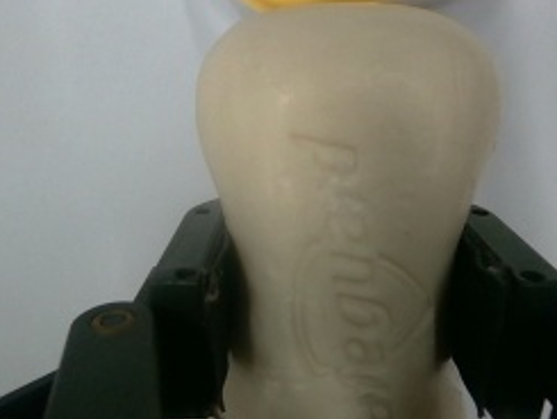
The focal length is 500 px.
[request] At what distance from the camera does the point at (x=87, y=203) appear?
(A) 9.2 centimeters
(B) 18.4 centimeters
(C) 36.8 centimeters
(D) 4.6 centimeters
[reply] B
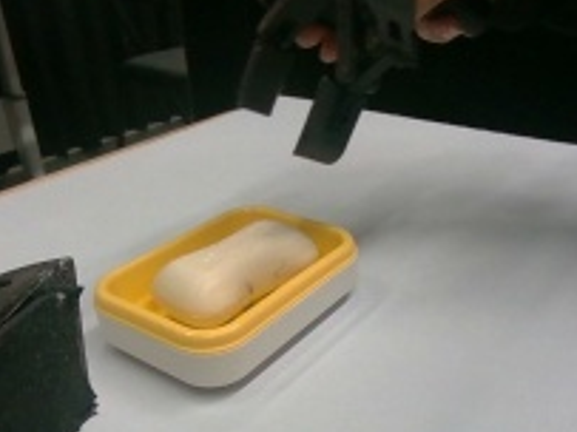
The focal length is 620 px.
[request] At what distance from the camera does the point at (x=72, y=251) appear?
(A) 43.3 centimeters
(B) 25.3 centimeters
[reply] A
